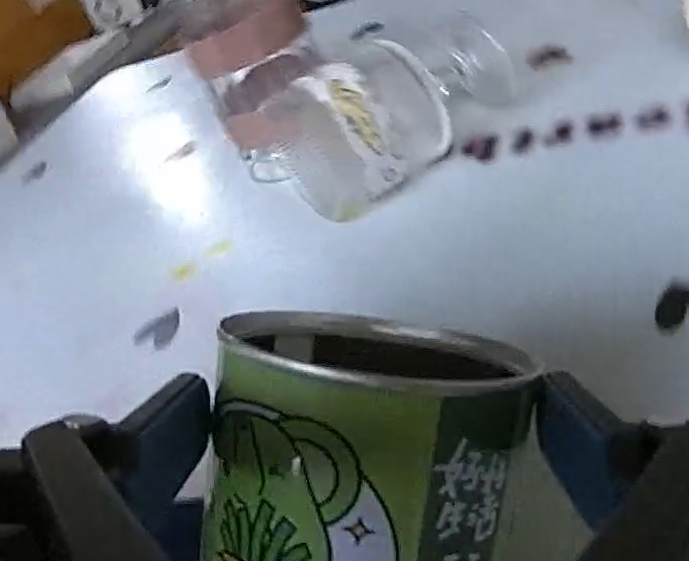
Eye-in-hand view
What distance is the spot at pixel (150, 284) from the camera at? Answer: 427 millimetres
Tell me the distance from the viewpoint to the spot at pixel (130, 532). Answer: 68 millimetres
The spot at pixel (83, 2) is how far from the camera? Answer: 2349 millimetres
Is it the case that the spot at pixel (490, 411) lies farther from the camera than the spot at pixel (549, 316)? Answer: no
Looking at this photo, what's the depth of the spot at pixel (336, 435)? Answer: 108 millimetres
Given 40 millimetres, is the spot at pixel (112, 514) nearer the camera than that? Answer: no
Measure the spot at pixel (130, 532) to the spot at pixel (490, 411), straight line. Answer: 65 millimetres
